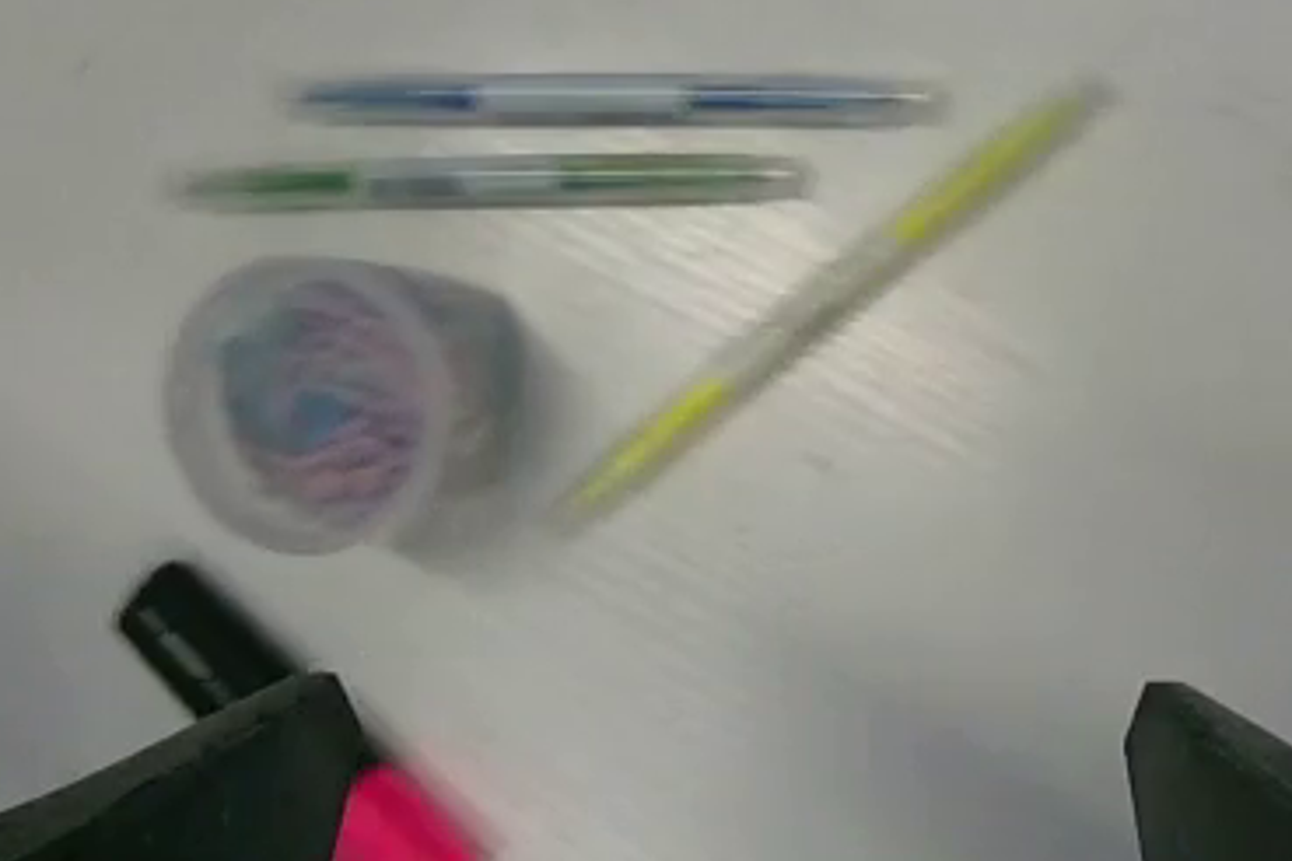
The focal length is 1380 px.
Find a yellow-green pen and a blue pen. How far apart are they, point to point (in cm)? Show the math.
Yellow-green pen: pixel (1031, 134), depth ~ 29.2 cm
Blue pen: pixel (400, 99), depth ~ 31.8 cm
Difference in the image plane ~ 14.2 cm
Depth difference = 31.8 - 29.2 = 2.6 cm
Straight-line distance = sqrt(difference in the image plane**2 + depth difference**2) = sqrt(14.2**2 + 2.6**2) = 14.4 cm
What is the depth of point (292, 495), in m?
0.289
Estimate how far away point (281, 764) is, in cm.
13.0
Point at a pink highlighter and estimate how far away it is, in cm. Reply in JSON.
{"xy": [411, 859], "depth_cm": 31.4}
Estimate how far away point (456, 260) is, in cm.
31.8
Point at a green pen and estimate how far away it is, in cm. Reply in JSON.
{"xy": [418, 180], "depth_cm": 31.7}
